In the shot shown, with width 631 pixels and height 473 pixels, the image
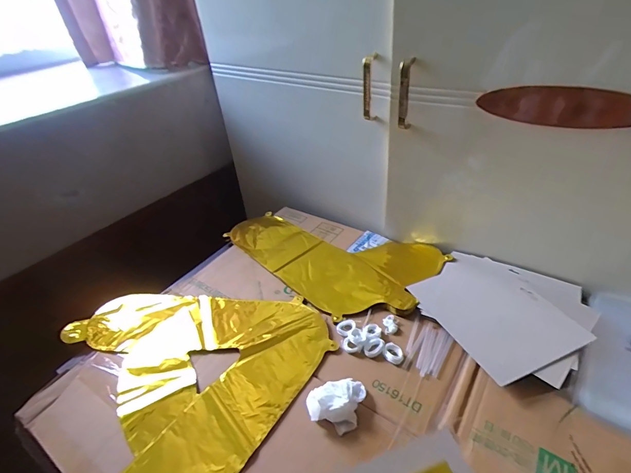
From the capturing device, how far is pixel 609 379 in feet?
1.446

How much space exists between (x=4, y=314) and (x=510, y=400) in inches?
42.30

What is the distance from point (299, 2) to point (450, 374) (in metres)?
1.160

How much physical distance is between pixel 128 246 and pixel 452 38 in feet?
3.128

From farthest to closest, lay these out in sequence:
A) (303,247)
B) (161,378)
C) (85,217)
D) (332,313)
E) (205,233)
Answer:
1. (205,233)
2. (85,217)
3. (303,247)
4. (332,313)
5. (161,378)

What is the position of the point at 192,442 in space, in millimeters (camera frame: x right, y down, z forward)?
(-144, 242, 423)

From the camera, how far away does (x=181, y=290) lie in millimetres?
643

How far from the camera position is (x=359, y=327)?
1.744 ft

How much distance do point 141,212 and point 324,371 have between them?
0.767m

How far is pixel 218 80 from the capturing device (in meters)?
0.869

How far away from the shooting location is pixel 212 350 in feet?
1.725

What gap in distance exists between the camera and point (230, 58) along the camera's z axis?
0.960m

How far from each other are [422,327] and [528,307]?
153mm

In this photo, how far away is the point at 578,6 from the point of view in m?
0.588

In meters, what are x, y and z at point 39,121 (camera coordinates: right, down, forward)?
(-0.533, -0.223, 0.696)

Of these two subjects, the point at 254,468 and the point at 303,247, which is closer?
the point at 254,468

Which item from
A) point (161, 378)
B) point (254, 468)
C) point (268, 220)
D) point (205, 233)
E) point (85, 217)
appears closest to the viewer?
point (254, 468)

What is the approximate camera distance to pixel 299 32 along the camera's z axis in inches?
46.97

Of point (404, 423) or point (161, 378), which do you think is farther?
point (161, 378)

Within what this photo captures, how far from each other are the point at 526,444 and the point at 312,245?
0.446m

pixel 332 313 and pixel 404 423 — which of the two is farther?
pixel 332 313

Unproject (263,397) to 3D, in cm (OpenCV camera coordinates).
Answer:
(-6.6, 20.6, 46.0)

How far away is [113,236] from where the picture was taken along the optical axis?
97.8cm
